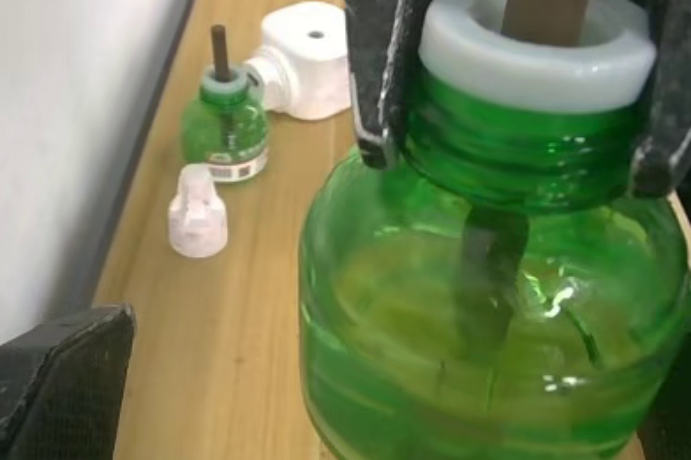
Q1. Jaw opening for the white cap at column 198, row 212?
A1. That'd be about 2.5 cm.

